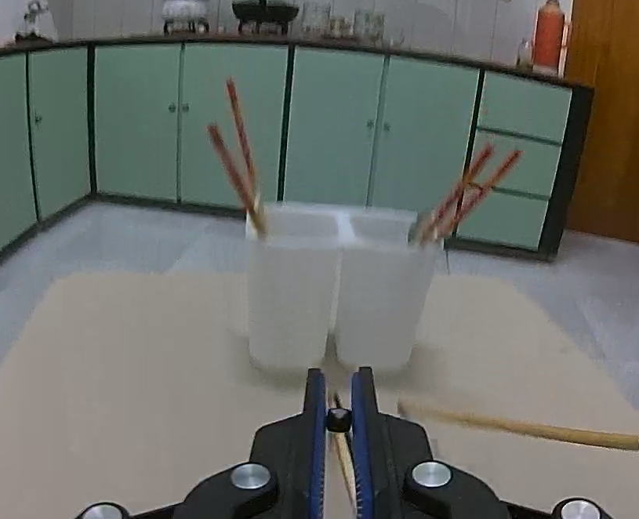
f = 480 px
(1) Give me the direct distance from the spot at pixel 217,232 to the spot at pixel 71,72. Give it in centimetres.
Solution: 96.2 centimetres
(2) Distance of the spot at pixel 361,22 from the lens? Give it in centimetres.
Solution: 172.9 centimetres
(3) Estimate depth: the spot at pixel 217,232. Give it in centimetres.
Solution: 192.9 centimetres
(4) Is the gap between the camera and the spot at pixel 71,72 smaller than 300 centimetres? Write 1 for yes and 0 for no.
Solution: 1
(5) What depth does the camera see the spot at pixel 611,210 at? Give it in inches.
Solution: 89.8 inches
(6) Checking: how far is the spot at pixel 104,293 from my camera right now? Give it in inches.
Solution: 18.7 inches
